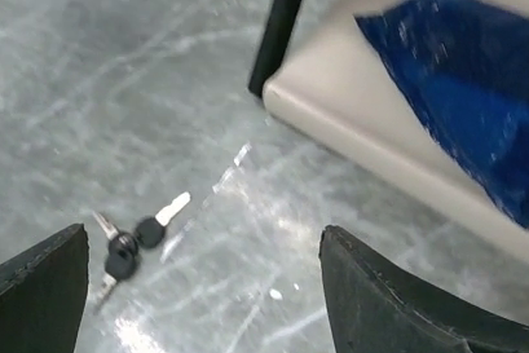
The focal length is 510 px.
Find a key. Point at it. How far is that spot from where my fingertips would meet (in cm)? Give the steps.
Where the fingertips would meet: at (202, 236), depth ≈ 14.9 cm
Key: at (150, 233), depth ≈ 38.6 cm
Ahead = object depth − fingertip depth = 38.6 − 14.9 = 23.7 cm
Right of the fingertips ≈ -4.8 cm
Down from the fingertips ≈ 2.7 cm
Straight-line distance = √(ahead² + right² + down²) = √(23.7² + (-4.8)² + 2.7²) = 24.3 cm
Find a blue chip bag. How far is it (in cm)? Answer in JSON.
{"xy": [518, 97], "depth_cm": 26.6}
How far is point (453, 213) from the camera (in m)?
0.31
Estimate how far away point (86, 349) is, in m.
0.37
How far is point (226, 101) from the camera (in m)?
0.42
